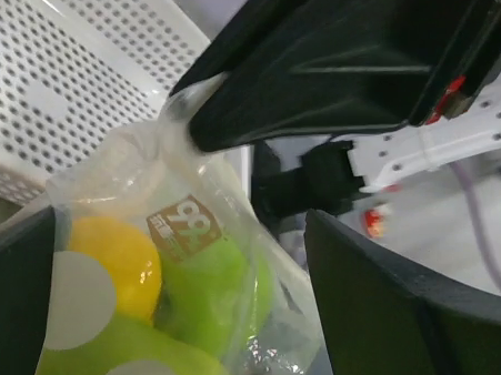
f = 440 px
Q1. If you want to line up with the yellow citrus, is it a left or a right move?
A1. left

Q2. How far from the camera would you say the yellow citrus is? A rough figure will do.
A2. roughly 14 cm

